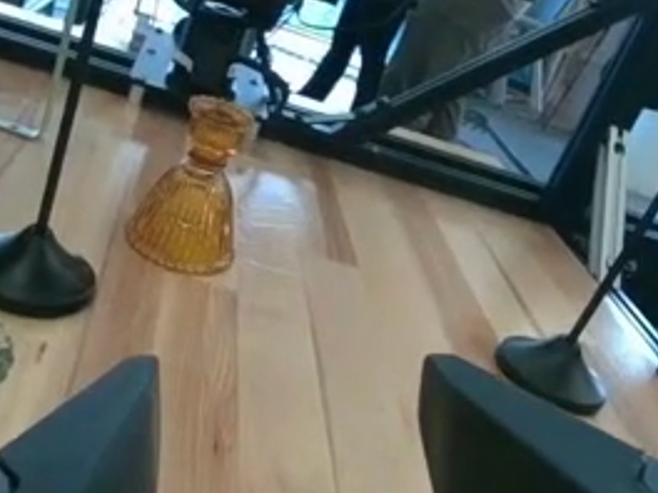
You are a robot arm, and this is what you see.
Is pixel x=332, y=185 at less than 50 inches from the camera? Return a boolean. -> true
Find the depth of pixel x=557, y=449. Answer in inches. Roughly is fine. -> roughly 3 inches
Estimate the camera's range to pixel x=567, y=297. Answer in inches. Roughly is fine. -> roughly 28 inches
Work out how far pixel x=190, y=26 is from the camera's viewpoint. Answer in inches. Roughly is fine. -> roughly 27 inches
